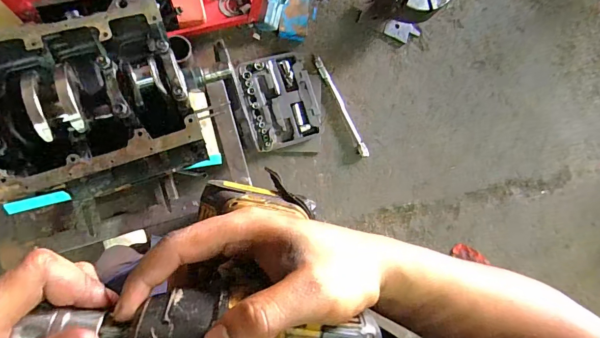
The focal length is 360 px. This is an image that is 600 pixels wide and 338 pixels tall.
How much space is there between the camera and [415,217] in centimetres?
143.6

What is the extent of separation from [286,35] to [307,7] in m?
0.152

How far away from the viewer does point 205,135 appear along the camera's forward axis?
980 millimetres

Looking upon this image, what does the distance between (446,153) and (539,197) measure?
0.514 m

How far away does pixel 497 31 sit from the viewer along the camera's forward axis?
5.147 feet

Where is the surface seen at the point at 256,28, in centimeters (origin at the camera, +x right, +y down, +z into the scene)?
(-15.9, -51.4, 132.8)

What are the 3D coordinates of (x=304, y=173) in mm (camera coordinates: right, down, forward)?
(16, 16, 1367)

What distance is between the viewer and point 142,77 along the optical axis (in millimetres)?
645

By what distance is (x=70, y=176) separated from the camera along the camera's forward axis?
1.990 ft

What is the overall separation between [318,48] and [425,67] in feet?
1.536

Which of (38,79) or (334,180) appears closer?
(38,79)

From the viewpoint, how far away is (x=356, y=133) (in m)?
1.411

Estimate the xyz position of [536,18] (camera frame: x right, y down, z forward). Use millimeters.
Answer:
(1038, -659, 1590)

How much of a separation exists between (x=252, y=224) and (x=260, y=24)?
1.258 metres

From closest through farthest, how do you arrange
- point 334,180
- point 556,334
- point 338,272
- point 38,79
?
point 338,272 < point 556,334 < point 38,79 < point 334,180

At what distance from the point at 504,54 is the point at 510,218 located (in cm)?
70.8

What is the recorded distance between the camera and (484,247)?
1.526 metres

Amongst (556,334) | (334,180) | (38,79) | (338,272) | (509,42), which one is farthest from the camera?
(509,42)

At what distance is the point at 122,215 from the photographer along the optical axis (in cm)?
94.0

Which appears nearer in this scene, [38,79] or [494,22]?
[38,79]

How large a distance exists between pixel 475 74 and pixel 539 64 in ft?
1.042

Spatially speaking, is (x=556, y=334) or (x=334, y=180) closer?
(x=556, y=334)

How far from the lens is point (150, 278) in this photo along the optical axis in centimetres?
18.5
